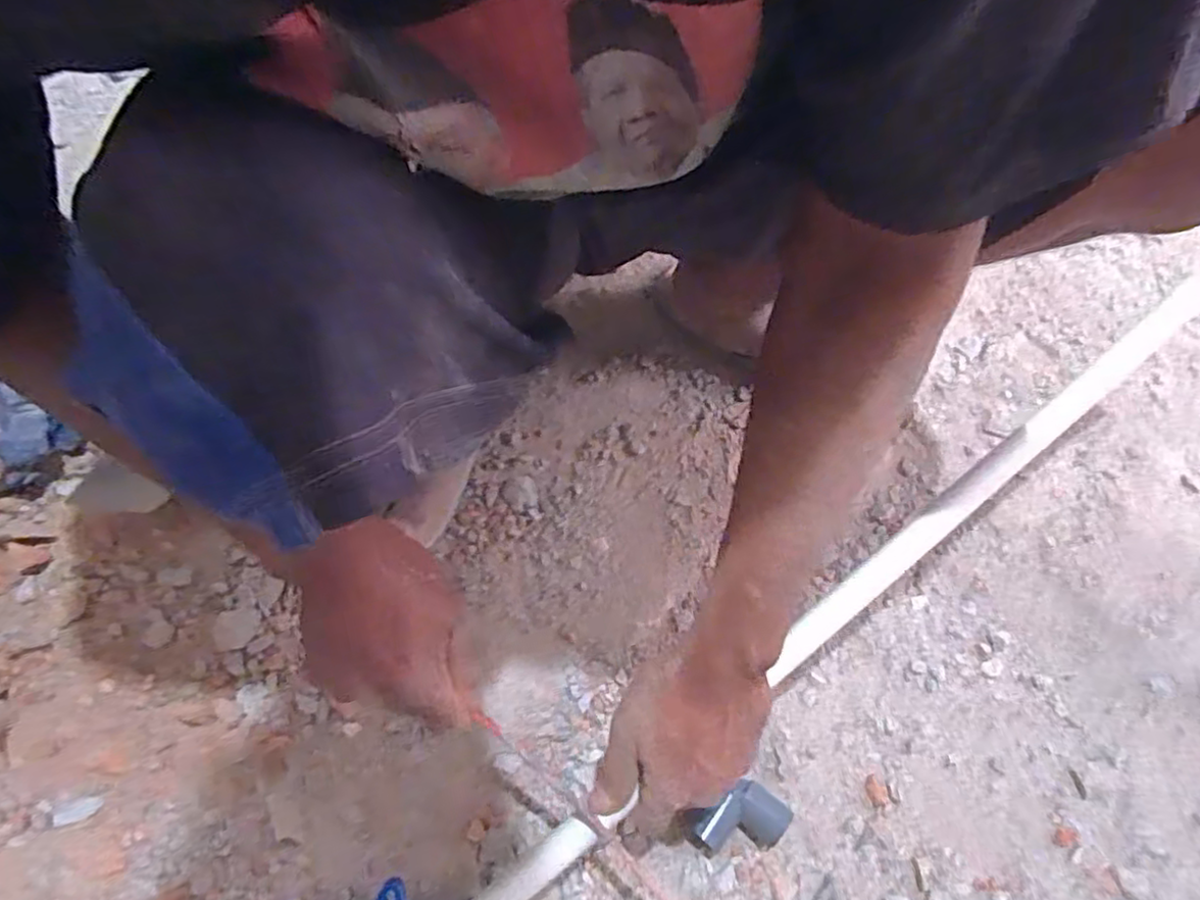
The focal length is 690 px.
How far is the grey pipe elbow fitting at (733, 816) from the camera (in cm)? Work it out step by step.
Endpoints: (697, 849), (780, 799)
Physical size ≈ 7.0 cm
Size in pixels = √((780 − 697)² + (849 − 799)²) = 97 px
Depth = focal length × physical size ÷ size in pixels = 690 × 7.0 ÷ 97 = 49.8 cm
